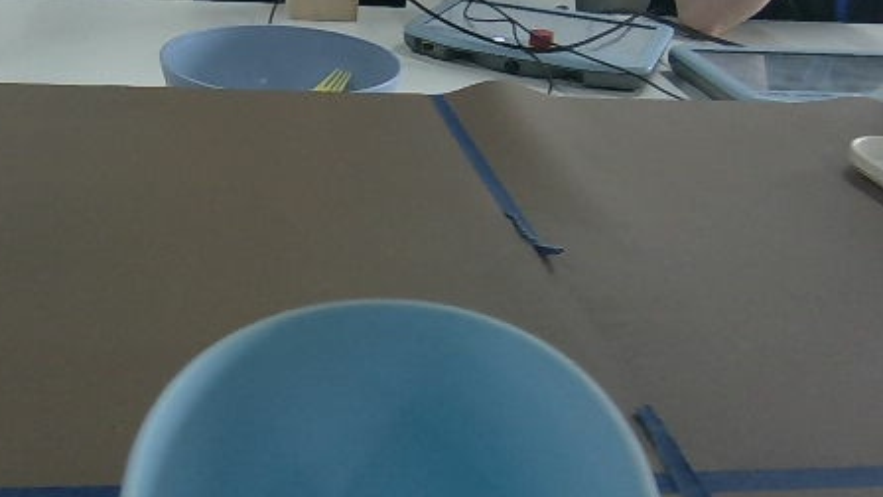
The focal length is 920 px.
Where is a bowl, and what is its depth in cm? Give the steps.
Pixel: (231, 56)
Edge pixels: (160, 56), (399, 60)
Size in pixels = sqrt((399 - 160)^2 + (60 - 56)^2) = 239 px
Physical size: about 19.6 cm
Depth = focal length * physical size / size in pixels = 920 * 19.6 / 239 = 75.4 cm
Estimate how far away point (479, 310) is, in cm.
40.5
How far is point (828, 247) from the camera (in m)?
0.482
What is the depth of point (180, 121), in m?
0.585
